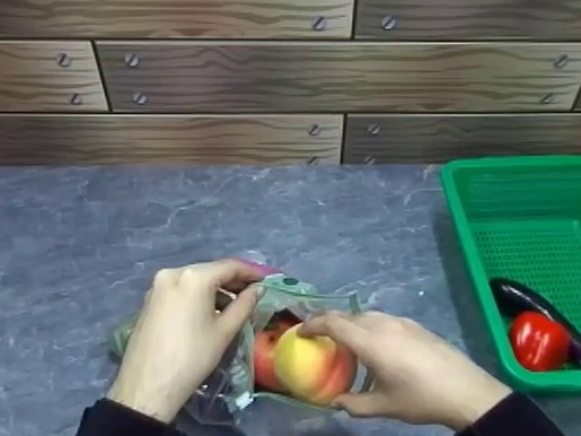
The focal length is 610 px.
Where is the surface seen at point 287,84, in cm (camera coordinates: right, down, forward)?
(-0.4, -19.5, 89.2)

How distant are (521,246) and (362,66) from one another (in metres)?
0.352

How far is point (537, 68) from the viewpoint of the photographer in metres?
0.882

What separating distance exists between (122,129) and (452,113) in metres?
0.511

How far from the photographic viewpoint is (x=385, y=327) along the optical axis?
0.563 metres

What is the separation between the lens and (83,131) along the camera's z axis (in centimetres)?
96.4

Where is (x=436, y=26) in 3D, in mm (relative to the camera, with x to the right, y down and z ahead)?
(199, -261, 826)

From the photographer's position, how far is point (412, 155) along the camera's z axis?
998mm

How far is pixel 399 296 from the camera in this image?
836mm

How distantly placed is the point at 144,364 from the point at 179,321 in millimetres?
42

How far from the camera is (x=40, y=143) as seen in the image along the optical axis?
977 millimetres

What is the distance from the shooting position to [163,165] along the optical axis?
39.87 inches

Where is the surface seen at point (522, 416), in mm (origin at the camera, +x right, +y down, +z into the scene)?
(190, 163, 500)

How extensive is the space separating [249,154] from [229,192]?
7.7cm

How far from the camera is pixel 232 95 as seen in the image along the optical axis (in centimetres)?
91.3

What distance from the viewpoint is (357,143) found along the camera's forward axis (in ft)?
3.222

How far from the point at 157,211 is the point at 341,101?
12.84 inches

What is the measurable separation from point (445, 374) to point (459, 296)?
1.085 ft
